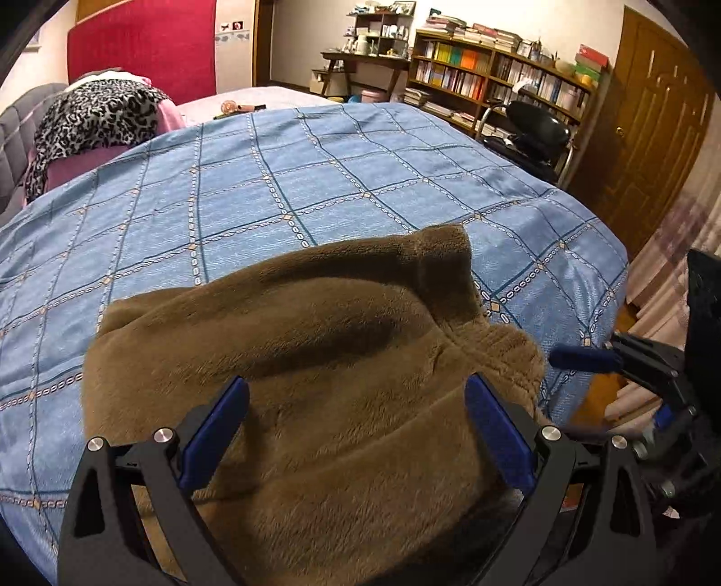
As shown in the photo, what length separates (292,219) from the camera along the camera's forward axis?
343mm

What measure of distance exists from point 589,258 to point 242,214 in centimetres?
56.0

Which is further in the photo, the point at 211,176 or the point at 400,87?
the point at 400,87

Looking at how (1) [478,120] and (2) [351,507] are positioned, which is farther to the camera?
(1) [478,120]

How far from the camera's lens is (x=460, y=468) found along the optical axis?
97 mm

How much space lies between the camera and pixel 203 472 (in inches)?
2.42

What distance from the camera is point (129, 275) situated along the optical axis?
0.817ft

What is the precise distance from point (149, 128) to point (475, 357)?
1.120 meters

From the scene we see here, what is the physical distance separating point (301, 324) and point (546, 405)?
0.266 metres

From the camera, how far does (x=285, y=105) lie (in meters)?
1.396

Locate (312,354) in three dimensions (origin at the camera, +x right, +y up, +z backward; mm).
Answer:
(-23, -29, -139)

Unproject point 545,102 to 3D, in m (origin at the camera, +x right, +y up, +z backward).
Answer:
(1.309, 1.350, -1.210)

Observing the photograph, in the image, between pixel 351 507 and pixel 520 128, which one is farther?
pixel 520 128

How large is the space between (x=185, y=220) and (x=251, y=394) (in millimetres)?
319

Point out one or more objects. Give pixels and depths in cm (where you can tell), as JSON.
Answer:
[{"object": "blue checked bedspread", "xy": [270, 189], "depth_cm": 38.7}, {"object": "bookshelf", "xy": [495, 76]}, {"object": "leopard-print cloth", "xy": [94, 112]}, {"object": "black chair", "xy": [536, 130], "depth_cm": 117.2}]

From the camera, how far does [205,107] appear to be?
147.3 centimetres

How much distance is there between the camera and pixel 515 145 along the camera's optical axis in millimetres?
1174

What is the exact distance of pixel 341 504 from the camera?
8.9cm
